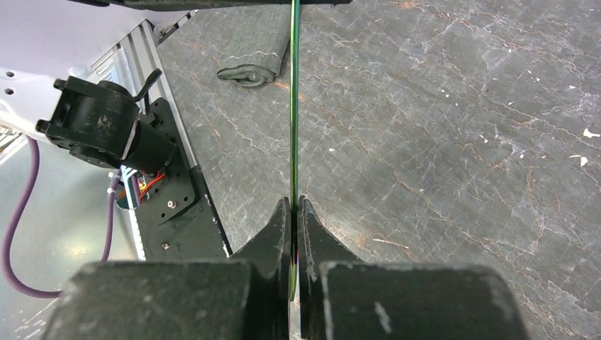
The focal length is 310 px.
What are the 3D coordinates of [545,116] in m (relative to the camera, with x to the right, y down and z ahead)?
(0.222, -0.049, 0.273)

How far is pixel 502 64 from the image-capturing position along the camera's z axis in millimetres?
301

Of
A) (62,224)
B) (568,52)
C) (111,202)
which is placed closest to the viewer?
(568,52)

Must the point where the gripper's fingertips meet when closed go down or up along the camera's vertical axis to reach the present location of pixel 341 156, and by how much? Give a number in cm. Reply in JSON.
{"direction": "up", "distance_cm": 3.2}

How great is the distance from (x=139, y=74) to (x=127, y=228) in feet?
0.903

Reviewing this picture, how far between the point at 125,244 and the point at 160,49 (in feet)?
1.097

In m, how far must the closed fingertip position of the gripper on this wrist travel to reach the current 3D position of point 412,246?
0.180

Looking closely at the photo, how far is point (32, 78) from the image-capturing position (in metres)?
0.296

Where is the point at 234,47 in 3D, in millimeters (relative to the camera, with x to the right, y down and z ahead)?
(-96, -183, 453)

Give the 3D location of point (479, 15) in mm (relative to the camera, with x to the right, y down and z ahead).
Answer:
(194, -167, 326)

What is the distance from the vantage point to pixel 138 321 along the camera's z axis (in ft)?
0.098

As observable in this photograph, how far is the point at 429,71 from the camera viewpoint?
32.9 cm

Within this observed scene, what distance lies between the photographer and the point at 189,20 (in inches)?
20.69

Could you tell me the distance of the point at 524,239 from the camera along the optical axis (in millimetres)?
253

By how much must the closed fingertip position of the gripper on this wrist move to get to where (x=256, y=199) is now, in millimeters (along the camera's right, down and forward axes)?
(-49, 17, 216)

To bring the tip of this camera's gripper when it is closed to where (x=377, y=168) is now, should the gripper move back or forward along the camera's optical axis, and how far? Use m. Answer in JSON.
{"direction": "forward", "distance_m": 0.170}

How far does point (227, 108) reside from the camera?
0.429 m

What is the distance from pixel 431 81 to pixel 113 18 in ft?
1.871

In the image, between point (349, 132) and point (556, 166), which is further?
point (349, 132)

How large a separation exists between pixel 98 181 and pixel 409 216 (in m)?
0.471

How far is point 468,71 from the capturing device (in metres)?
0.312

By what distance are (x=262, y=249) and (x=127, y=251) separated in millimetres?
412

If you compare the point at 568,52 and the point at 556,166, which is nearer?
the point at 556,166

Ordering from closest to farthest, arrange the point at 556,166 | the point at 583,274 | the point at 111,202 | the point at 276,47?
the point at 583,274
the point at 556,166
the point at 276,47
the point at 111,202

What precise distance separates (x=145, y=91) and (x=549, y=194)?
1.436 feet

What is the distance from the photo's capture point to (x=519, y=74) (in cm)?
29.3

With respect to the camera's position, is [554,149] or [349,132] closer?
[554,149]
